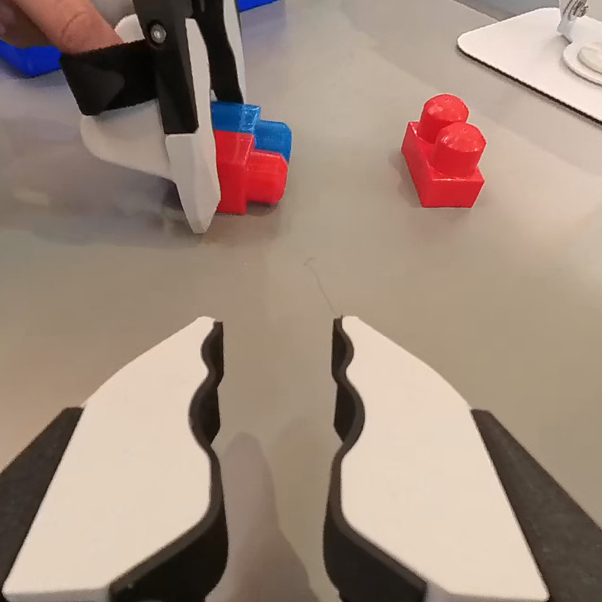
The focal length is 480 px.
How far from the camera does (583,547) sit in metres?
0.066

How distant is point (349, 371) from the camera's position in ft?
0.339

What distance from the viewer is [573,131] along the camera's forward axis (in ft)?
1.230

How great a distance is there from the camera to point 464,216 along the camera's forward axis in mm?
296

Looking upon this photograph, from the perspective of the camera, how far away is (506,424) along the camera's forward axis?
0.661 ft

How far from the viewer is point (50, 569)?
0.059 metres

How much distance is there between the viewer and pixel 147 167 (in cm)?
23.1

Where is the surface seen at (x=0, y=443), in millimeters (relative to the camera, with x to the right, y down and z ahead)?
(-117, 57, 174)

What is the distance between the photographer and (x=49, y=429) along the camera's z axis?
0.274 ft

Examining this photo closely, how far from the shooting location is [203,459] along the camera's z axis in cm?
7.8
